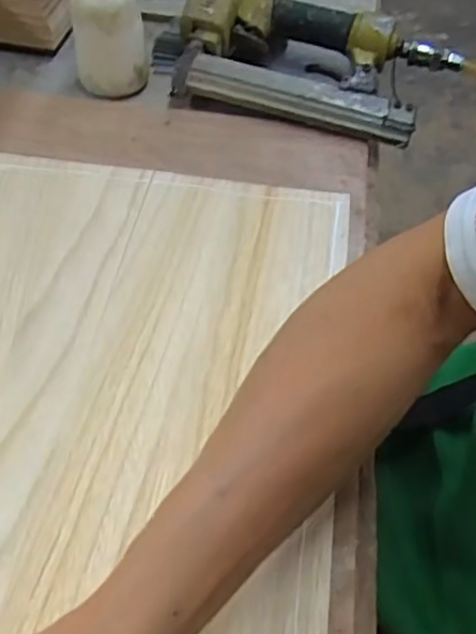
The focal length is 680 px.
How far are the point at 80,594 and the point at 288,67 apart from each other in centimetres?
48.6

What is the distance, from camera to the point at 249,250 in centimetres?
47.8

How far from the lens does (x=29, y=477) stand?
0.374 m

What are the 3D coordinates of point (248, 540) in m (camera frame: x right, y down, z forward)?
(0.005, 0.089, 0.281)

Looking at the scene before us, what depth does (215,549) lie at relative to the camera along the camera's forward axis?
0.892ft

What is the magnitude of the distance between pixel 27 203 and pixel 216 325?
0.570 feet

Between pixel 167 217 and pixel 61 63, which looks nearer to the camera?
pixel 167 217

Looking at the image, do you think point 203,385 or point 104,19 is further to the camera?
point 104,19

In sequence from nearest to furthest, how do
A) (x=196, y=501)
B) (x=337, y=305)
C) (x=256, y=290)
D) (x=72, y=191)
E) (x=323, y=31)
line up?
(x=196, y=501)
(x=337, y=305)
(x=256, y=290)
(x=72, y=191)
(x=323, y=31)

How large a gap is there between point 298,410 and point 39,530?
15.3cm

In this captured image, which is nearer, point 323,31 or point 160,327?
point 160,327

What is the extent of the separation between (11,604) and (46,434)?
0.089 m

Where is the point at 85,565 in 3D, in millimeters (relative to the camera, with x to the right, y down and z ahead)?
(-73, 118, 342)

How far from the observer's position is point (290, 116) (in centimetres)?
56.9

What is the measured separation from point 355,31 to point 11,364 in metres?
0.413

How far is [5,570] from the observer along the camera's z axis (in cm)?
34.0

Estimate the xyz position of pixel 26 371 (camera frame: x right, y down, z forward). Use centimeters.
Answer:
(-12.5, 3.2, 41.4)

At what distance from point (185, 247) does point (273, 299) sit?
3.13 inches

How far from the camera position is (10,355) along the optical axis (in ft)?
1.381

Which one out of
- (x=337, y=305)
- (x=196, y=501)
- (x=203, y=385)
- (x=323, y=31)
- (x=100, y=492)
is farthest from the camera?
(x=323, y=31)

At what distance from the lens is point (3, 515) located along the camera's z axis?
0.362 meters

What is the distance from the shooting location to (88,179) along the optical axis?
20.30 inches

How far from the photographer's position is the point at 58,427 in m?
0.391
